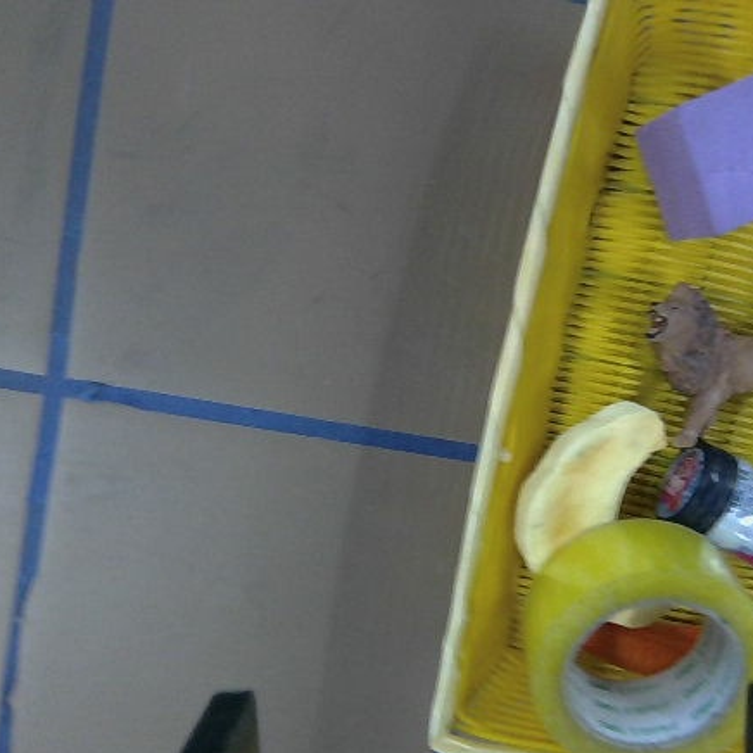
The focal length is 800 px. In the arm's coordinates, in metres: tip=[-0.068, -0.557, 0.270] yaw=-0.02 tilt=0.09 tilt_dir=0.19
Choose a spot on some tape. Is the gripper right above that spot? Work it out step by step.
Tape: pixel (665, 721)
Where the gripper would land: (419, 482)
Gap right in the image ≈ 0.112 m
Gap up in the image ≈ -0.109 m
Image right, in the arm's axes = (cos(yaw), sin(yaw)) = (cos(-0.02), sin(-0.02)) = (1.000, -0.020)
Image up, in the arm's axes = (-sin(yaw), cos(yaw)) = (0.020, 1.000)
Move = gap right × image right + gap up × image up = 0.112 × (1.000, -0.020) + (-0.109) × (0.020, 1.000) = (0.110, -0.111) m
New position = tip + move = (-0.068, -0.557) + (0.110, -0.111) = (0.042, -0.668) m
Length of the move = √(0.110² + (-0.111)²) = 0.156 m
Lined up (within 0.02 m)? 0.156 ≥ 0.02, so no
